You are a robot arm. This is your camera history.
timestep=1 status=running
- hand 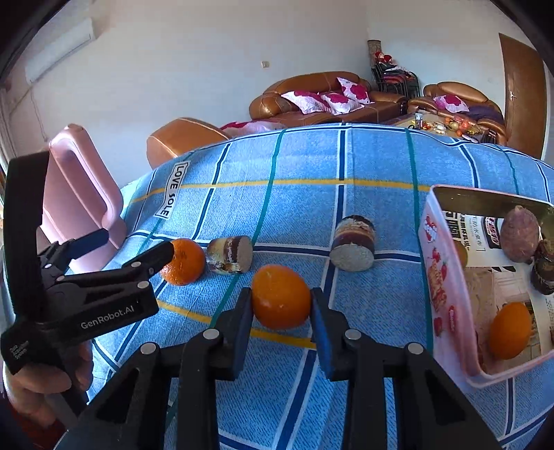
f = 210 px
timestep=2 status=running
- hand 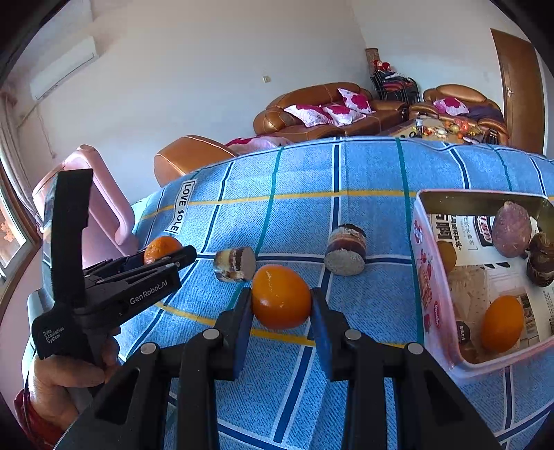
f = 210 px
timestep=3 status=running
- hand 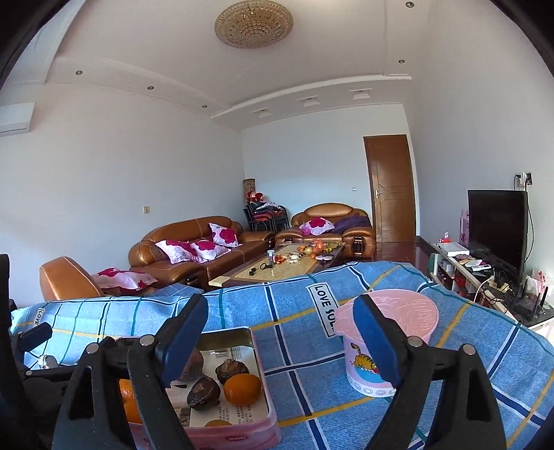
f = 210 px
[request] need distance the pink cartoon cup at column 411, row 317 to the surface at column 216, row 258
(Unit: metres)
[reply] Approximately 2.433 metres
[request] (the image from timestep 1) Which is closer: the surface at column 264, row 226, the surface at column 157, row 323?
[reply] The surface at column 157, row 323
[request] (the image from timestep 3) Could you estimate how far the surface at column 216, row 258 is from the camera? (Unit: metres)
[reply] Approximately 2.430 metres
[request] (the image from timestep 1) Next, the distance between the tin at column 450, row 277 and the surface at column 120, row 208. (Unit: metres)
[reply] Approximately 0.359 metres
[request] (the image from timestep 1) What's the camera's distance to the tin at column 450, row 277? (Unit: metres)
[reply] Approximately 0.093 metres
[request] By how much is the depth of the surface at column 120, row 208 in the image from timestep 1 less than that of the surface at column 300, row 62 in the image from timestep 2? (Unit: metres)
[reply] 1.931 metres
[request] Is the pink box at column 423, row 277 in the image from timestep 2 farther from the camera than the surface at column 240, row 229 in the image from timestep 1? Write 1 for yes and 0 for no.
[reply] 0
